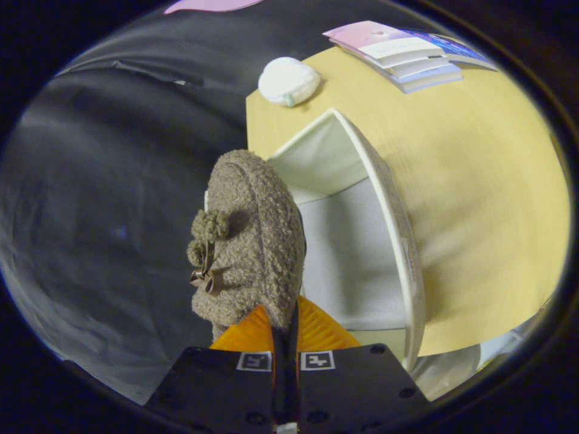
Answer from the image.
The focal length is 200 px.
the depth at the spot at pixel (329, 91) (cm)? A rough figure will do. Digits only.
35
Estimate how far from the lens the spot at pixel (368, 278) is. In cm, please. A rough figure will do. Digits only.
25
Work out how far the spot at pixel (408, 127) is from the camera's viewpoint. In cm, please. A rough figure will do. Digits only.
24
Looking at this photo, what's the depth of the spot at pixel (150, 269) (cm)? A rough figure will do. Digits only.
33
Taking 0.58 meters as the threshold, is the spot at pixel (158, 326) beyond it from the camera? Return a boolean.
false
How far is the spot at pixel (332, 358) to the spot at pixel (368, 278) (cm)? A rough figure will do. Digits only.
22
